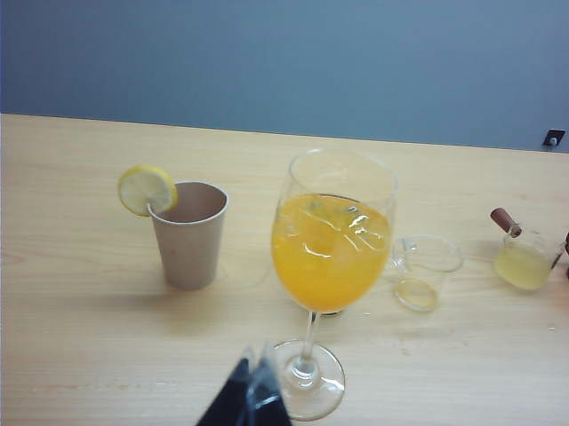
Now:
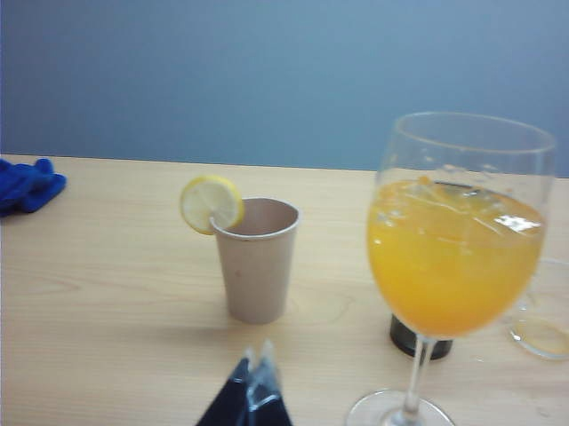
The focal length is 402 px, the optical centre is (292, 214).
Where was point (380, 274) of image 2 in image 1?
[281, 270]
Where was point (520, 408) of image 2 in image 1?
[390, 349]
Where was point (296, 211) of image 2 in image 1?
[225, 196]
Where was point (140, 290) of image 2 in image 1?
[82, 261]
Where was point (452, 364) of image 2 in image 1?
[346, 317]
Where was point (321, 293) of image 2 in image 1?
[247, 261]
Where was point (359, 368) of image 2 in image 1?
[274, 324]
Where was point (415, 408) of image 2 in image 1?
[309, 355]
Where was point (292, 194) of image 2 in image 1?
[225, 162]
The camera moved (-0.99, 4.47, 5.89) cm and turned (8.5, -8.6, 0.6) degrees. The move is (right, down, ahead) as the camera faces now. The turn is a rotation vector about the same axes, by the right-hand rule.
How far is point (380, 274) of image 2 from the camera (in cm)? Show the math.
In image 1: (281, 270)
Lens distortion: small
With the camera's turn undone = (281, 270) rotated by (-8.5, 8.6, -0.6) degrees = (343, 333)
Parallax in y = 333 − 274 = 59 px
Pixels from centre = 333 − 214 = 119 px
Depth = (focal length × move down − pixels from centre × move ahead) / parallax = (402 × 4.47 − 119 × 5.89) / 59 = (1796.94 − 700.91) / 59 = 1096.03 / 59 = 18.6 cm
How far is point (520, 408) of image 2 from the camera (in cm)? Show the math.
In image 1: (390, 349)
Lens distortion: small
With the camera's turn undone = (390, 349) rotated by (-8.5, 8.6, -0.6) degrees = (468, 427)
Parallax in x = 468 − 520 = -52 px
Pixels from centre = 468 − 292 = 176 px
Depth = (focal length × move right − pixels from centre × move ahead) / parallax = (402 × (-0.99) − 176 × 5.89) / (-52) = (-397.98 − 1036.64) / (-52) = -1434.62 / (-52) = 27.6 cm
